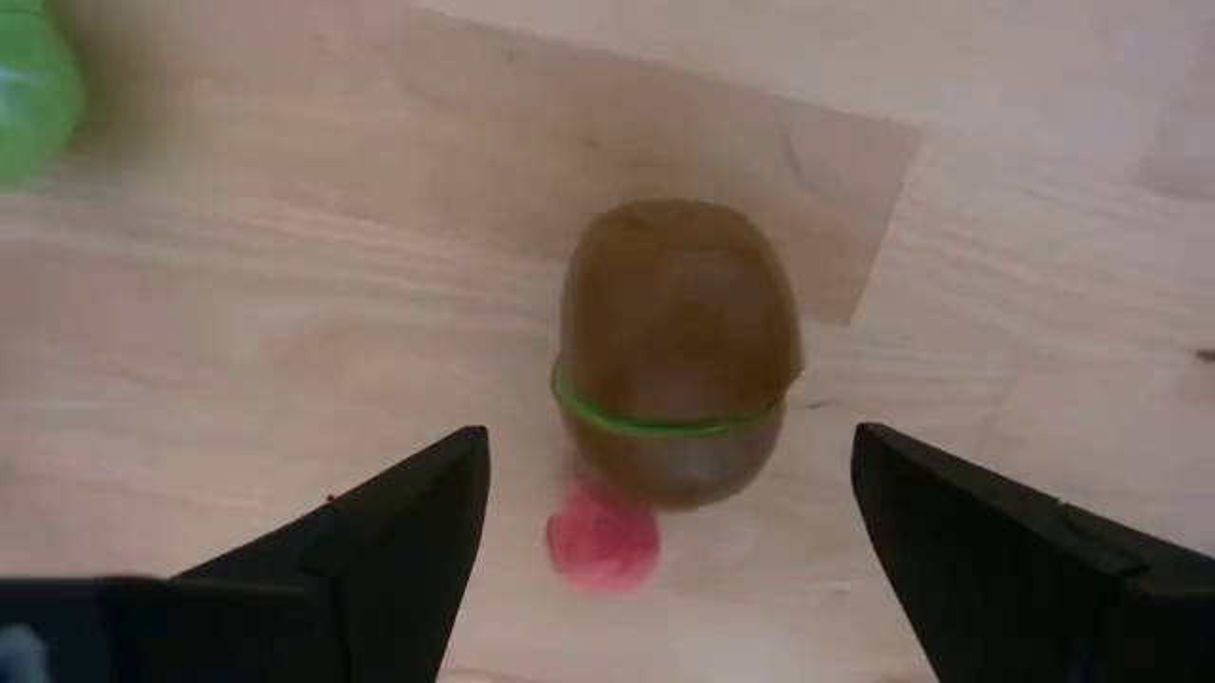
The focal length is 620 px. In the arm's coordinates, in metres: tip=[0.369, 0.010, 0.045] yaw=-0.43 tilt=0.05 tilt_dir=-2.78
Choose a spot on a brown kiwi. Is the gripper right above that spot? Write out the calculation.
Brown kiwi: pixel (672, 351)
Going straight down, the gripper lands at: (669, 433)
Error right in the image ≈ -0.001 m
Error up in the image ≈ 0.016 m
Image right, in the arm's axes = (cos(yaw), sin(yaw)) = (cos(-0.43), sin(-0.43)) = (0.909, -0.417)
Image up, in the arm's axes = (-sin(yaw), cos(yaw)) = (0.417, 0.909)
Move = error right × image right + error up × image up = -0.001 × (0.909, -0.417) + 0.016 × (0.417, 0.909) = (0.006, 0.015) m
Target = tip + move = (0.369, 0.010) + (0.006, 0.015) = (0.375, 0.025) m
Length of the move = √(0.006² + 0.015²) = 0.016 m
Lined up (within 0.02 m)? 0.016 < 0.02, so yes
